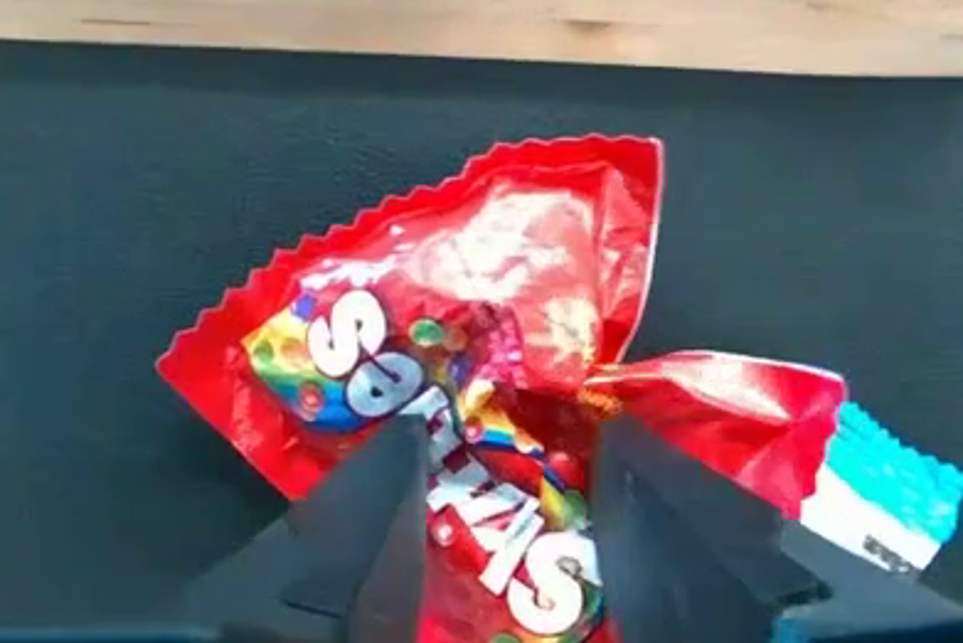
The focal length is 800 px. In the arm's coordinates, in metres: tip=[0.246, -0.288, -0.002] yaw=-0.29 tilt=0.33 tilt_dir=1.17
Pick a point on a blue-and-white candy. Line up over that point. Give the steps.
Blue-and-white candy: pixel (890, 486)
Going straight down, the gripper lands at: (518, 448)
Gap right in the image: about 0.048 m
Gap up in the image: about -0.004 m
Image right, in the arm's axes = (cos(yaw), sin(yaw)) = (cos(-0.29), sin(-0.29)) = (0.958, -0.286)
Image up, in the arm's axes = (-sin(yaw), cos(yaw)) = (0.286, 0.958)
Move = gap right * image right + gap up * image up = 0.048 * (0.958, -0.286) + (-0.004) * (0.286, 0.958) = (0.045, -0.018) m
New position = tip + move = (0.246, -0.288) + (0.045, -0.018) = (0.291, -0.306) m
Distance to move = sqrt(0.045^2 + (-0.018)^2) = 0.048 m
Already lined up (within 0.02 m)? 0.048 >= 0.02, so no
